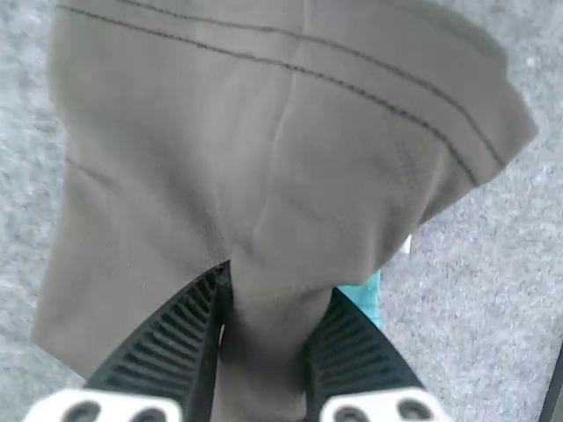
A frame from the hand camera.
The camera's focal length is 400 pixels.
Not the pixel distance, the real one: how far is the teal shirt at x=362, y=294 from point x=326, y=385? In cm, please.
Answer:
13.5
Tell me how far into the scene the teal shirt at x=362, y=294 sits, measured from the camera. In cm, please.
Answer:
21.4
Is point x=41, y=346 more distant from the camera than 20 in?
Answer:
No
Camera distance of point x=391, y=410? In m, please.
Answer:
0.073
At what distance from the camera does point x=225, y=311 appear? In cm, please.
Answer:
11.8
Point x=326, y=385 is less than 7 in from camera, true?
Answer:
Yes
